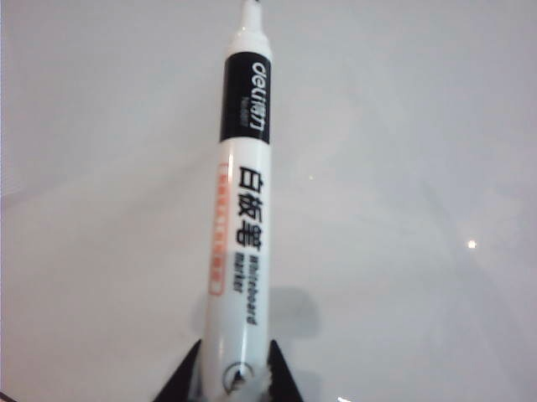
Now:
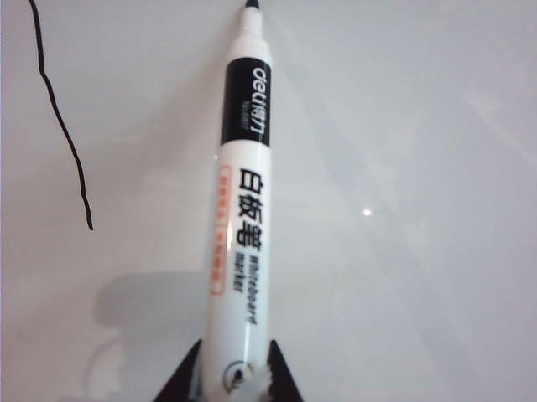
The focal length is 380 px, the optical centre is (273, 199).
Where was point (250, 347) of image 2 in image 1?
moved
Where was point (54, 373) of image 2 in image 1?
hidden
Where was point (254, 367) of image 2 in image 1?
moved
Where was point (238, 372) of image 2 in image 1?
moved
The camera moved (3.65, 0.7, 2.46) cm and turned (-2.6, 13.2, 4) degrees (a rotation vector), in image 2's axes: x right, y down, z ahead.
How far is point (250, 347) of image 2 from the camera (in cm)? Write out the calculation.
In image 1: it moved, so can't triangulate
Estimated depth ≈ 8.5 cm
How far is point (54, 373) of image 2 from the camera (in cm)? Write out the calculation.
In image 1: hidden, so can't triangulate
Estimated depth ≈ 27.1 cm
